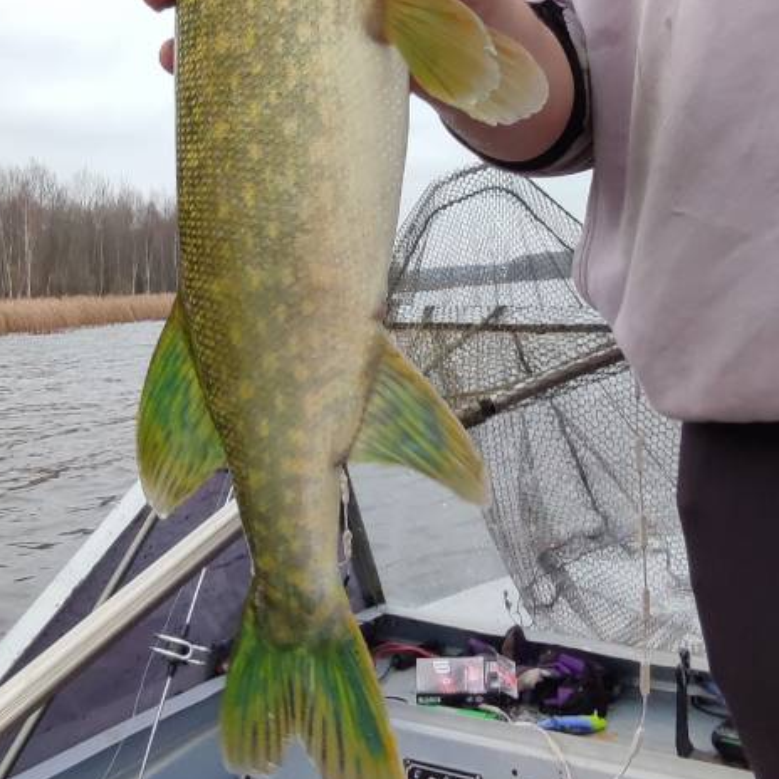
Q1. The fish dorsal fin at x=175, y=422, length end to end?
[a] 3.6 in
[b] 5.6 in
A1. a

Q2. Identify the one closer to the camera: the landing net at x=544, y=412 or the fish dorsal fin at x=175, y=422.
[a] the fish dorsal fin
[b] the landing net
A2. a

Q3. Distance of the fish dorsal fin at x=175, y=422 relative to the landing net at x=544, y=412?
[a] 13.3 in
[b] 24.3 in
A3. b

